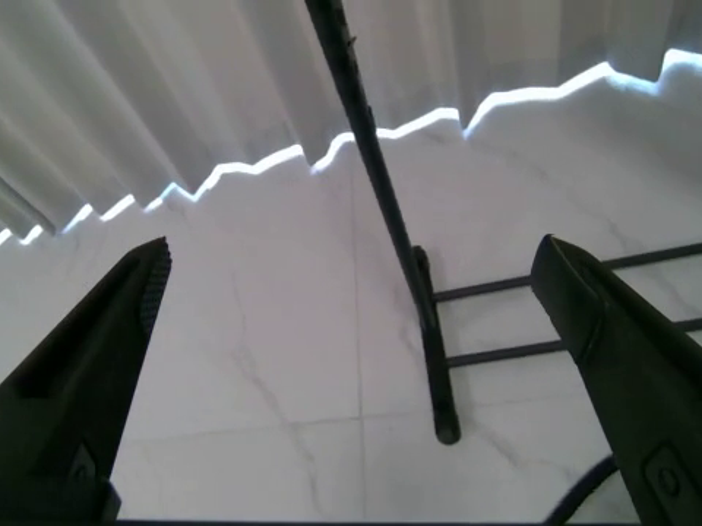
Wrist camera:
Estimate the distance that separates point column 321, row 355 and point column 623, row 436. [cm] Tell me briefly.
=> The distance separating point column 321, row 355 and point column 623, row 436 is roughly 81.2cm.
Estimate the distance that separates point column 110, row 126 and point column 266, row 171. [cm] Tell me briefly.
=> The distance separating point column 110, row 126 and point column 266, row 171 is roughly 43.5cm.
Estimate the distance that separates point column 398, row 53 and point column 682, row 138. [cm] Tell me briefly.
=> The distance separating point column 398, row 53 and point column 682, row 138 is roughly 63.8cm.
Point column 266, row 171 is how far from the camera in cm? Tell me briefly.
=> Point column 266, row 171 has a depth from the camera of 135.2cm.
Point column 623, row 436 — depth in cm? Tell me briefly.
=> Measured from the camera, point column 623, row 436 is 16.7cm away.
